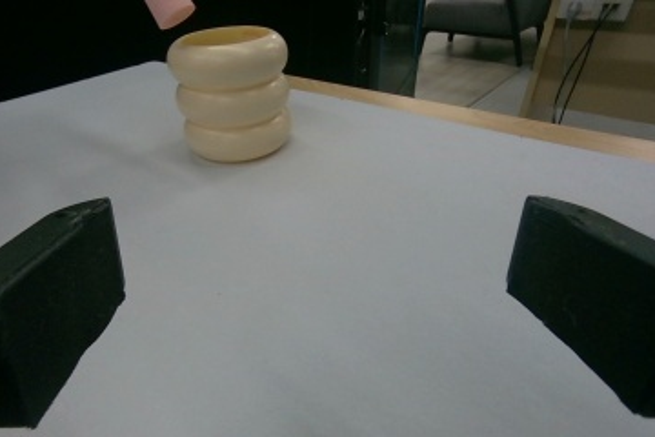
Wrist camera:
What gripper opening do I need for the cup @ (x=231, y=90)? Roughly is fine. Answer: I'd say 10 centimeters.
